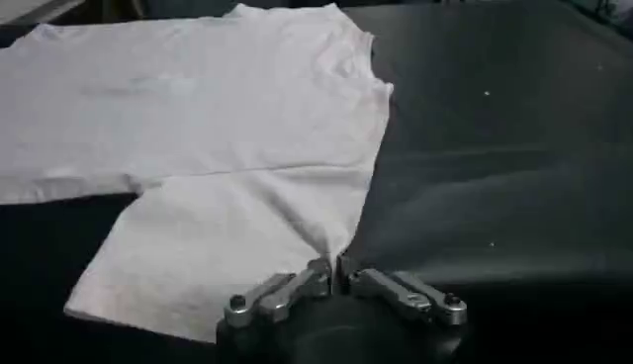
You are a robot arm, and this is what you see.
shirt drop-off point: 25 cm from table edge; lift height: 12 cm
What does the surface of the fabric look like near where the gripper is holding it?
It is plain and pale, with creases fanning out from the pinched spot.
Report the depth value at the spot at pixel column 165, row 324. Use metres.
0.188 meters
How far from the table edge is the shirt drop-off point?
25 cm
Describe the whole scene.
A white short-sleeved T-shirt lies spread on a dark, slightly shiny surface, with part of it running out of view on the left. At the bottom, a gripper with metal linkages pinches the edge of a sleeve. The right side of the surface is mostly bare apart from a few tiny pale specks.
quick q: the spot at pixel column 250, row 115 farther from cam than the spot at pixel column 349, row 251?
yes
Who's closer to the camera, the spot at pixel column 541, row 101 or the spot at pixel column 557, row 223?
the spot at pixel column 557, row 223
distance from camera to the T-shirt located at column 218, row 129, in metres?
0.331 meters
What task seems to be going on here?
Folding or straightening a garment
